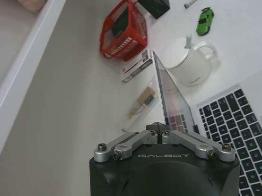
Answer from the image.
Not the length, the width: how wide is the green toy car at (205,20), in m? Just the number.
0.037
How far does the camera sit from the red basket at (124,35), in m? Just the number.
0.638
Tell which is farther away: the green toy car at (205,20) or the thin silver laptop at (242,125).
green toy car
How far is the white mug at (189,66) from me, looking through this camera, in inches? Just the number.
16.3
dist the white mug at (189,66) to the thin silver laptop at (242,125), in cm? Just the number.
16.0
